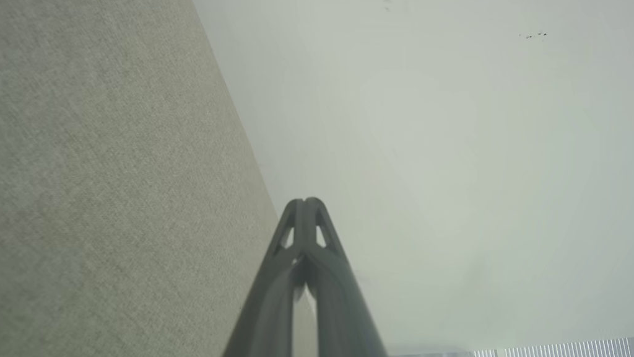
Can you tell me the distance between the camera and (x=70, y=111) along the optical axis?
0.158 m

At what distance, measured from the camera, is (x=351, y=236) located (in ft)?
2.624

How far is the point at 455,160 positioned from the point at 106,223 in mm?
654

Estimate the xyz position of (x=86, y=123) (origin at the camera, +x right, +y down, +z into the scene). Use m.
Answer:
(-0.128, -0.031, 0.167)

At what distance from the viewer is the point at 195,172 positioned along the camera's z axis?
264mm

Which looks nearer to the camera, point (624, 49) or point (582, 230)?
point (624, 49)

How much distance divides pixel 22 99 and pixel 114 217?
0.073m

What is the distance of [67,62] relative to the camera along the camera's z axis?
0.527 ft

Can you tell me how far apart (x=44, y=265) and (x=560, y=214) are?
0.948 metres

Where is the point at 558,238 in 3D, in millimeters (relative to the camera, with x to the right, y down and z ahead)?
(640, 160, 775)

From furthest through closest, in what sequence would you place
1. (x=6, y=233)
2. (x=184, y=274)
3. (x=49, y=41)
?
1. (x=184, y=274)
2. (x=49, y=41)
3. (x=6, y=233)

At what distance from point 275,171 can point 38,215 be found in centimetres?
56.5

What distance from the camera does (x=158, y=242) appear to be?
204 mm

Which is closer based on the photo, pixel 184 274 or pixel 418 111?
pixel 184 274

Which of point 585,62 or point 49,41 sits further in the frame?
point 585,62

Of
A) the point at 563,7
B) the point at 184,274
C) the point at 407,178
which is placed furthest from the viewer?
the point at 407,178

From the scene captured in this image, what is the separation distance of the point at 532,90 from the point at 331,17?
1.334 feet

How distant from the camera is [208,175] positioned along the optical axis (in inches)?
11.22

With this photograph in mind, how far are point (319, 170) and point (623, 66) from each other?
61.8 cm

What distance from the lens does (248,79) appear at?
587 millimetres

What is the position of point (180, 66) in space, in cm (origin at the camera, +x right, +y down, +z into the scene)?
(-12.1, -9.9, 27.0)

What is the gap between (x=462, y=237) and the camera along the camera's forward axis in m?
0.786

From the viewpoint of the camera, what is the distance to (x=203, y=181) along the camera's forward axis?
0.899 feet
